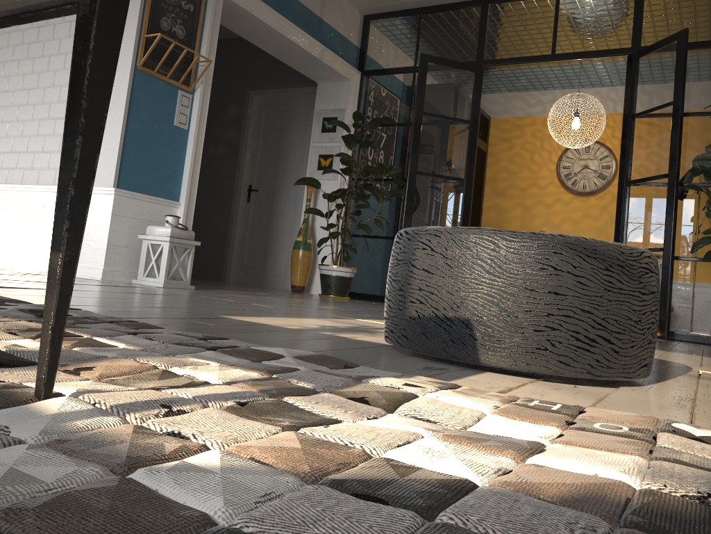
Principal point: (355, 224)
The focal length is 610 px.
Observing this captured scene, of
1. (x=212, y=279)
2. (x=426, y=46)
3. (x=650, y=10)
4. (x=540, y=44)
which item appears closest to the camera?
(x=650, y=10)

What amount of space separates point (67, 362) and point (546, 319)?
98 centimetres

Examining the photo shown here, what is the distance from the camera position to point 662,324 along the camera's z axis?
4408 millimetres

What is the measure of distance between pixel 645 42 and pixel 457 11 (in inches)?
69.8

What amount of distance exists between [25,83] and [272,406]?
470 cm

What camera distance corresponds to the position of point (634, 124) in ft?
16.4

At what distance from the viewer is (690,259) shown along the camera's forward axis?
187 inches

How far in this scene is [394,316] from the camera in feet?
5.31

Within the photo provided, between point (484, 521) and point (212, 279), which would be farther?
point (212, 279)

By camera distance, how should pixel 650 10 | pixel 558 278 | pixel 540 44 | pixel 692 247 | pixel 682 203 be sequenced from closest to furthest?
pixel 558 278 → pixel 692 247 → pixel 682 203 → pixel 650 10 → pixel 540 44

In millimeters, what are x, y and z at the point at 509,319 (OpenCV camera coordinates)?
(349, 214, 1392)

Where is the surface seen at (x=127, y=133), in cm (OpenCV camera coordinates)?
(-149, -60, 402)

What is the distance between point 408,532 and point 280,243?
665cm

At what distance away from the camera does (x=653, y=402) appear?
49.3 inches

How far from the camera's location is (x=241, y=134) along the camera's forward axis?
7337mm

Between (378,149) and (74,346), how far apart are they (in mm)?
5399

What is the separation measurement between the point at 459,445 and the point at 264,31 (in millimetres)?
5134

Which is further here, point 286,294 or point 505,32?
point 505,32

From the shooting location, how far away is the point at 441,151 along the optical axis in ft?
18.5

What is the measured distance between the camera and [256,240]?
717 cm

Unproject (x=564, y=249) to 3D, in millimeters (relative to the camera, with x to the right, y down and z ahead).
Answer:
(475, 55, 1399)

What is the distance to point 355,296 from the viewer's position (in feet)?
20.2

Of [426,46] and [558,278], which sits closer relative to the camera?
[558,278]
